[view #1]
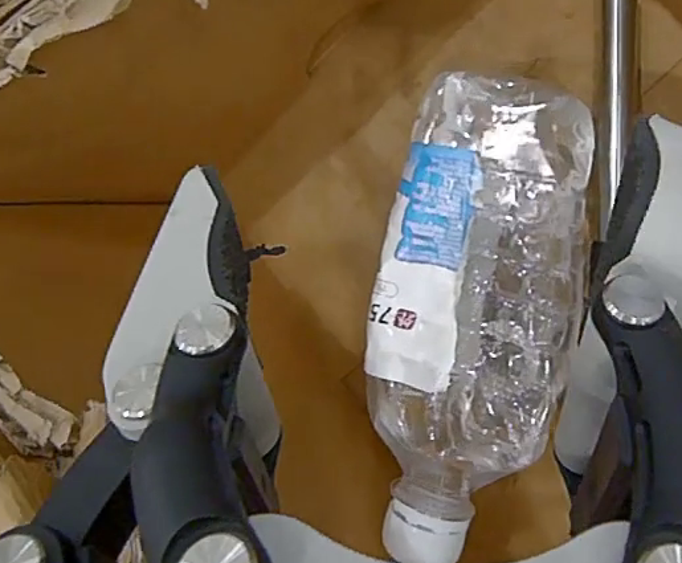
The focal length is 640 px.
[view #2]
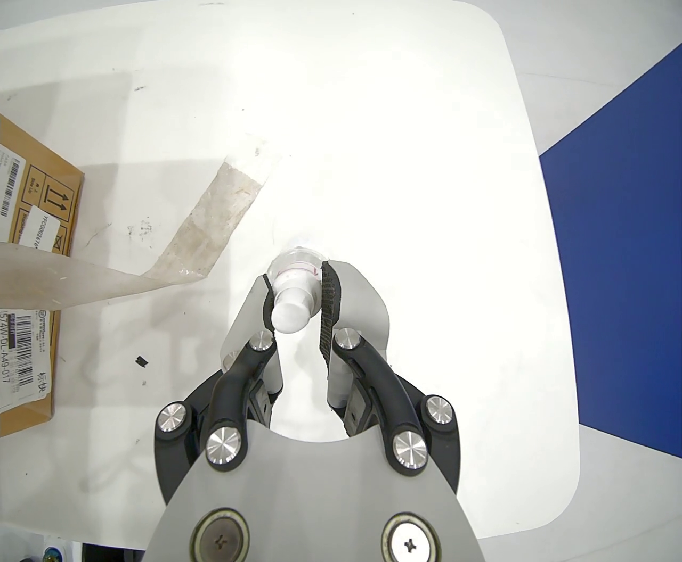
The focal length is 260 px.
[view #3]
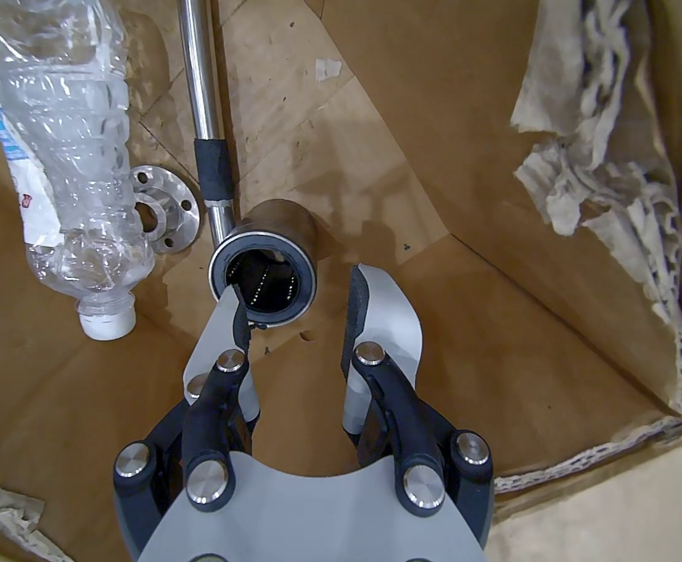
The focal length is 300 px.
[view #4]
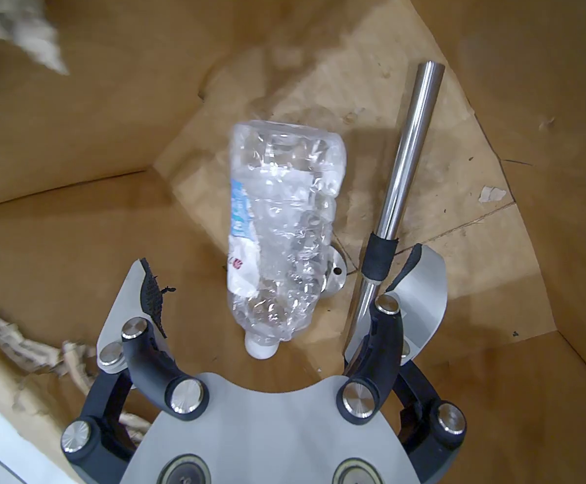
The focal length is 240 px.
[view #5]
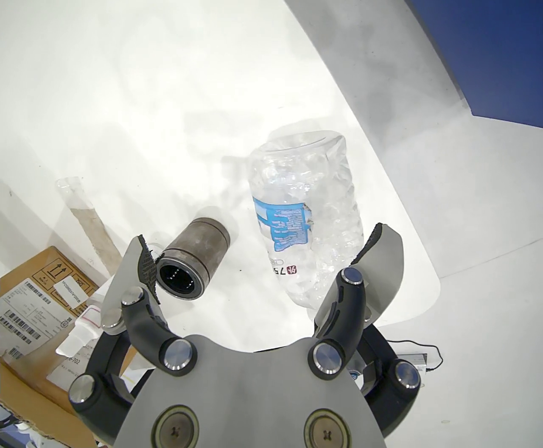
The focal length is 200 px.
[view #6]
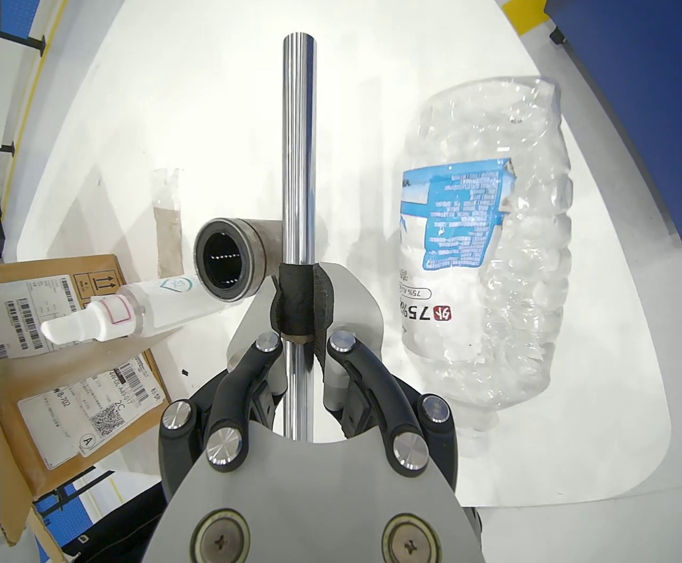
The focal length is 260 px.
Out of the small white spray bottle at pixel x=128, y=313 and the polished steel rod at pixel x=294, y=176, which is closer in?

The polished steel rod is closer.

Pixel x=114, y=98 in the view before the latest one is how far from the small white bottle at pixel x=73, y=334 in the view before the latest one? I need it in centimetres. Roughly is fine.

Straight line: 21 cm.

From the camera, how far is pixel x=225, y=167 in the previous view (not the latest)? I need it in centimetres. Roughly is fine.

Maybe 19 cm.

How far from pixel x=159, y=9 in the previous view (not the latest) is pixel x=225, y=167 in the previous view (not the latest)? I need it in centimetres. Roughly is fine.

12 cm or so.

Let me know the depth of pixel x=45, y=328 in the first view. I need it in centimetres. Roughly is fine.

That's 22 cm.

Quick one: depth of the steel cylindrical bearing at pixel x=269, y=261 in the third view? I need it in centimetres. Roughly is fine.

Looks like 16 cm.

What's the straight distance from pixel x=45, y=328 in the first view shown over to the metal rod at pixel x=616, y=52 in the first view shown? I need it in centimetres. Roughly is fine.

Somewhere around 22 cm.

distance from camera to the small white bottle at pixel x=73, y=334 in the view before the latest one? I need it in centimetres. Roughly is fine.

Roughly 17 cm.

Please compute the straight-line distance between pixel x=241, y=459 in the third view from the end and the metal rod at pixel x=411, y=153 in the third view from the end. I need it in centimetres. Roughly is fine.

Close to 16 cm.

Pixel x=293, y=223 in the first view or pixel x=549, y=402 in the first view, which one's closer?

Pixel x=549, y=402 in the first view is nearer.

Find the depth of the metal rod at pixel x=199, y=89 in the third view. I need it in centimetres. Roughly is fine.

Approximately 15 cm.

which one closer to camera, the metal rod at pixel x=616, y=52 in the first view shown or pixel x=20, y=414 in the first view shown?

Should be pixel x=20, y=414 in the first view shown.

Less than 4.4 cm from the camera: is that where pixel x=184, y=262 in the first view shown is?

no

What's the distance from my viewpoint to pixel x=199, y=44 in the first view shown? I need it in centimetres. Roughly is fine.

Looks like 22 cm.

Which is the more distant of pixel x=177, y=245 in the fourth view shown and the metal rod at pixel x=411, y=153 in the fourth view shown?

Probably pixel x=177, y=245 in the fourth view shown.

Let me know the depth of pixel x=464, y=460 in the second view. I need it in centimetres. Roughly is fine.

Looks like 21 cm.

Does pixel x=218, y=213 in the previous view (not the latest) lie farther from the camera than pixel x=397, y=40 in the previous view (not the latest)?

no

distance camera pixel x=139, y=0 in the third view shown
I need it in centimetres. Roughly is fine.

Roughly 14 cm from the viewpoint.

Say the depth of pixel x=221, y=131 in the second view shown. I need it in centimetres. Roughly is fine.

26 cm from the camera.

